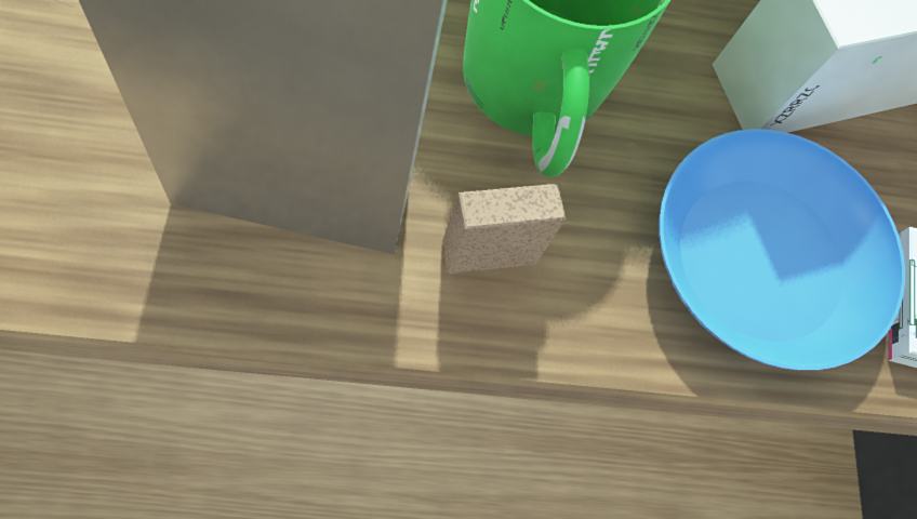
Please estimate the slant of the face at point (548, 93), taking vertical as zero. 2°
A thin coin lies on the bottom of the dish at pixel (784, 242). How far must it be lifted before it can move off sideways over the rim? 1.9cm
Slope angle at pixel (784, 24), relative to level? 90°
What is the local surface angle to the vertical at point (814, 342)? 50°
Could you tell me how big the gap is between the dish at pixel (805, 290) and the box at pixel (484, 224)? 5.1cm
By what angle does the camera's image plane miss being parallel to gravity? 68°
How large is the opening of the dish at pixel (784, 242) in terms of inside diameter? 11.2cm
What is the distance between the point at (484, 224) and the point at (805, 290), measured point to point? 16.7cm
